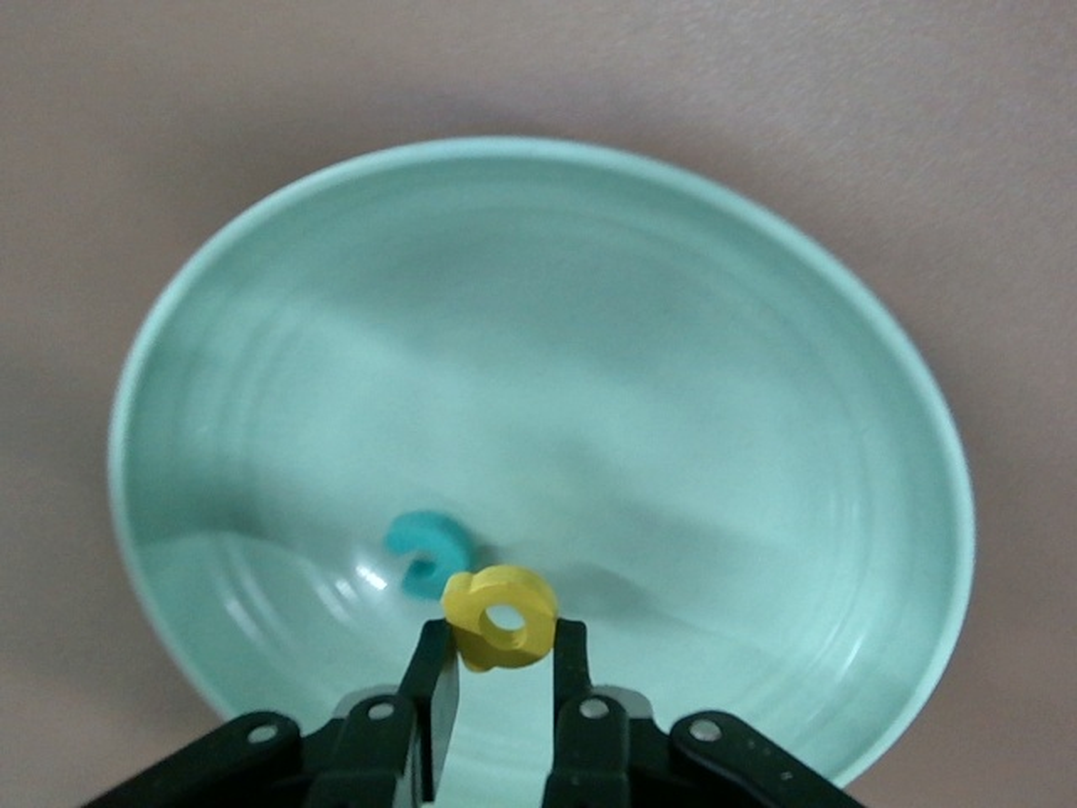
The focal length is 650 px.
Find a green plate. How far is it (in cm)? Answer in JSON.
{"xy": [808, 337], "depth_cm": 13.5}
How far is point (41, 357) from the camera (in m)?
0.17
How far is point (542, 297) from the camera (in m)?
0.14
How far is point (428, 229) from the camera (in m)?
0.14
